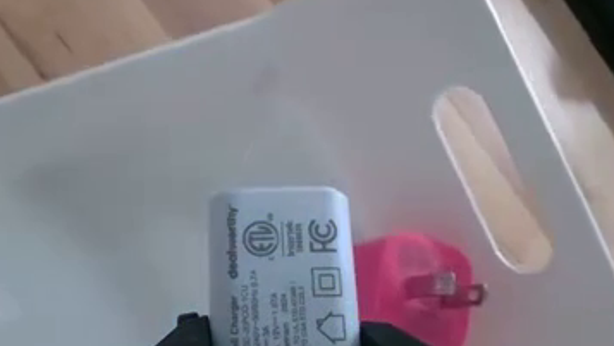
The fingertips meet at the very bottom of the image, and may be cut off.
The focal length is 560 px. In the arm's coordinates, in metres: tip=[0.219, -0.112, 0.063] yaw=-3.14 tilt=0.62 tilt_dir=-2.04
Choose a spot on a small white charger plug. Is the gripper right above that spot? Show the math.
Small white charger plug: at (282, 302)
Spot straight below the gripper: (290, 336)
Gap right in the picture: about -0.006 m
Gap up in the picture: about 0.006 m
Picture right, in the arm's axes = (cos(yaw), sin(yaw)) = (cos(-3.14), sin(-3.14)) = (-1.000, -0.002)
Picture up, in the arm's axes = (-sin(yaw), cos(yaw)) = (0.002, -1.000)
Move = gap right * picture right + gap up * picture up = -0.006 * (-1.000, -0.002) + 0.006 * (0.002, -1.000) = (0.006, -0.006) m
New position = tip + move = (0.219, -0.112) + (0.006, -0.006) = (0.225, -0.118) m
Length of the move = sqrt(0.006^2 + (-0.006)^2) = 0.008 m
Lined up (within 0.02 m)? 0.008 < 0.02, so yes
